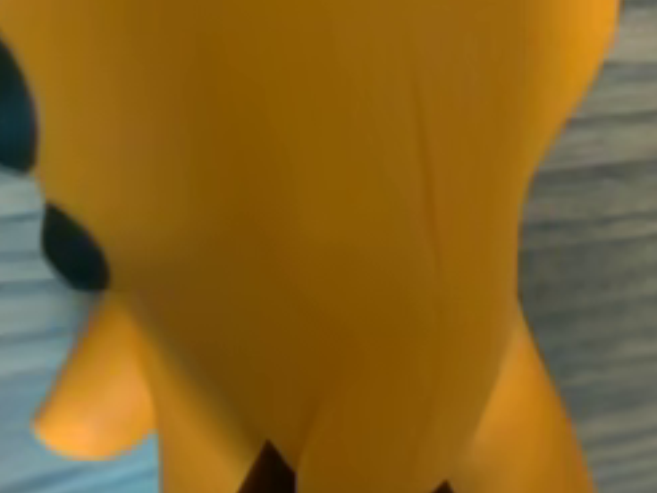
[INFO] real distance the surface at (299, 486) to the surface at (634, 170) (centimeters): 9.3
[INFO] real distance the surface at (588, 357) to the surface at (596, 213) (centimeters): 2.8
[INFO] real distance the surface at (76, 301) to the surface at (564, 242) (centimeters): 8.4
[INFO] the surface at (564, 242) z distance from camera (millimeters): 151
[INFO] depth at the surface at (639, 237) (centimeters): 15.2
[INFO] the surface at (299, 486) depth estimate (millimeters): 80
